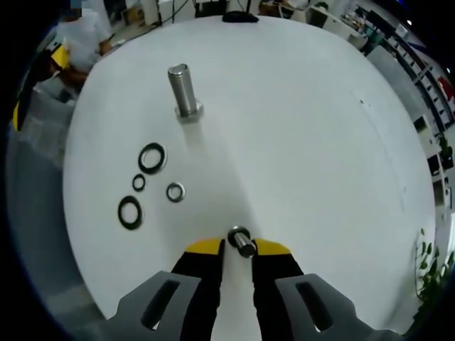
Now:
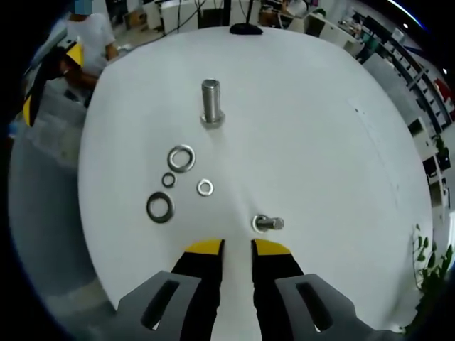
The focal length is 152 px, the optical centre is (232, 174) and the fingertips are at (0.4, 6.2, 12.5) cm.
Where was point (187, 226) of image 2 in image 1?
[157, 233]
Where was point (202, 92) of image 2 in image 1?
[170, 80]
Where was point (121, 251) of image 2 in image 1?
[99, 256]
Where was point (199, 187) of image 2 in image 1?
[169, 191]
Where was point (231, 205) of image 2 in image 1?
[205, 210]
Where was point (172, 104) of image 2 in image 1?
[151, 99]
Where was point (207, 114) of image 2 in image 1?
[181, 105]
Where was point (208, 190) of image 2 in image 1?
[178, 195]
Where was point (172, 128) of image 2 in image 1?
[150, 125]
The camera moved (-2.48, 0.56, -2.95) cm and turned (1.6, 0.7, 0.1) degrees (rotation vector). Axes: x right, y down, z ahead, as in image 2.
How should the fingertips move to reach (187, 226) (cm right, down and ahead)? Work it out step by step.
In image 1: (157, 233)
Lens distortion: too large to triangulate
Depth ~ 15.0 cm
Right of the camera ~ -4.8 cm
Down from the camera ~ 5.6 cm
From the fingertips = (right, down, depth) - fingertips = (-4.8, 5.6, 15.0) - (0.4, 6.2, 12.5) = (-5.2, -0.6, 2.5) cm
Between the fingers? no
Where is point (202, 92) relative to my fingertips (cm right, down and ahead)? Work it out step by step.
In image 1: (170, 80)
Lens distortion: too large to triangulate
Depth ~ 13.9 cm
Right of the camera ~ -3.1 cm
Down from the camera ~ -8.5 cm
From the fingertips = (right, down, depth) - fingertips = (-3.1, -8.5, 13.9) - (0.4, 6.2, 12.5) = (-3.5, -14.7, 1.4) cm
Between the fingers? no
